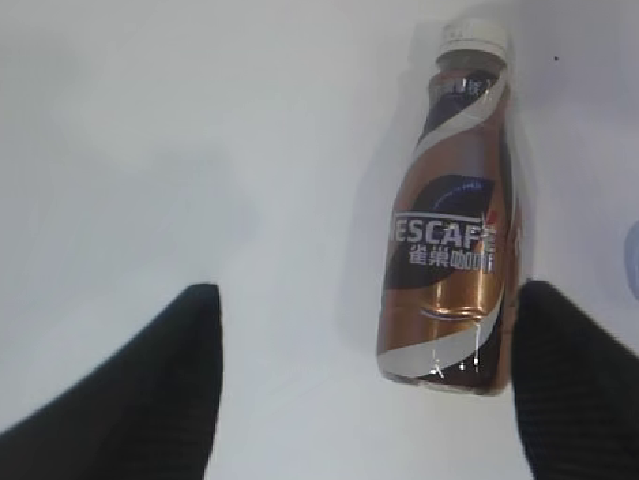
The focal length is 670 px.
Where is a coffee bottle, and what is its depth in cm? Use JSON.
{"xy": [451, 244], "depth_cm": 27.1}
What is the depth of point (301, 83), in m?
0.350
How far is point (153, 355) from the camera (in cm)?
9.1
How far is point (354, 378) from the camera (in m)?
0.324
